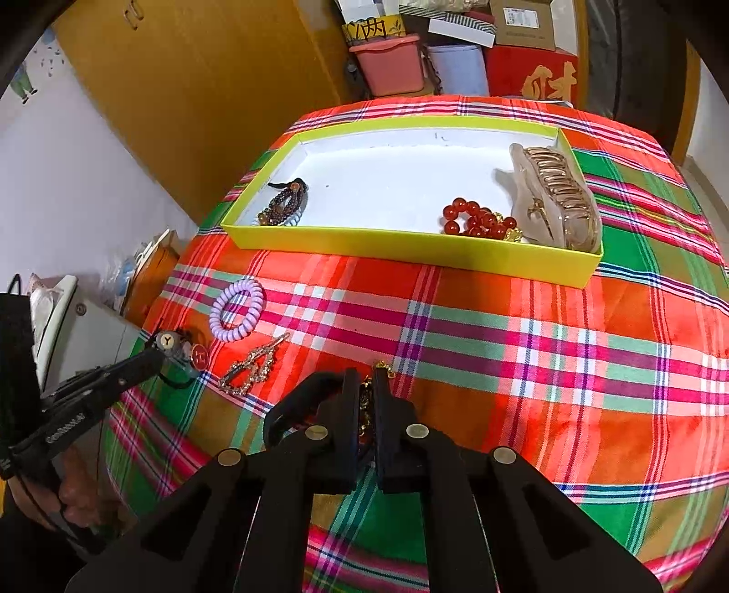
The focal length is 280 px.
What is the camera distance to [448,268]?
0.544ft

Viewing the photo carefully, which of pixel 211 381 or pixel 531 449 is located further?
pixel 211 381

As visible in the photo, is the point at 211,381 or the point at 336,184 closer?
the point at 211,381

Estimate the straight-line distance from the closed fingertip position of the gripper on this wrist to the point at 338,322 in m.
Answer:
0.05

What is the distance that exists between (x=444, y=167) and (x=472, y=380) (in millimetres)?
178

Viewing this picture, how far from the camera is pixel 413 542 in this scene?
0.10m

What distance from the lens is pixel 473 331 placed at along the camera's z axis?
143 millimetres

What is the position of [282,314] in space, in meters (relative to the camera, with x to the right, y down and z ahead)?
(-0.055, 0.005, 0.187)

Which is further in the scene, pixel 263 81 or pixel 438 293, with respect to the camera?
pixel 263 81

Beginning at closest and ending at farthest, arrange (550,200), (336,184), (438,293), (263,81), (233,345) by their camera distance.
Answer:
(550,200), (438,293), (233,345), (336,184), (263,81)

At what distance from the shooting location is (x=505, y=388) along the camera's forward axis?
0.405 ft

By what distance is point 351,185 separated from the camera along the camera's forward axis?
0.23 metres

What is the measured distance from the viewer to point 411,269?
0.569 ft

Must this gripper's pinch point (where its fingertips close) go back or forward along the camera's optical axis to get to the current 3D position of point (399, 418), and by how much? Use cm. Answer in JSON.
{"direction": "back", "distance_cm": 4.3}

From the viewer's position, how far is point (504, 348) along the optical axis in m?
0.13

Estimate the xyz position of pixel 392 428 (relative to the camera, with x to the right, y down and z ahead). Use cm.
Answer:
(0.9, 3.8, 8.1)

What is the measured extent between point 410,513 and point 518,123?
0.961ft

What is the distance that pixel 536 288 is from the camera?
0.14 m

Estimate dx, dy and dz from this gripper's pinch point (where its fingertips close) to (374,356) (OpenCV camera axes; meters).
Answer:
(0.005, -0.009, 0.024)

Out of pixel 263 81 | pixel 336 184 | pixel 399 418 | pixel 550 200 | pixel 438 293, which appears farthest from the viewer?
pixel 263 81

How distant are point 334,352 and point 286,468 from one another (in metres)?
0.10

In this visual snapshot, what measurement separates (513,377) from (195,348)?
209mm

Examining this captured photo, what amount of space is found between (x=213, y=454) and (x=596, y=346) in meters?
0.24

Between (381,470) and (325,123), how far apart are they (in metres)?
0.42

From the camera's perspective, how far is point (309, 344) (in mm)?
169

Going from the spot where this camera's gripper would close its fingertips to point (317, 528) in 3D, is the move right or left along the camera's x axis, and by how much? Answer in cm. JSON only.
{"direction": "left", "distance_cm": 2.5}

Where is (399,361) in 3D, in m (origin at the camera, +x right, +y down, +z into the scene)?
(0.020, 0.029, 0.148)
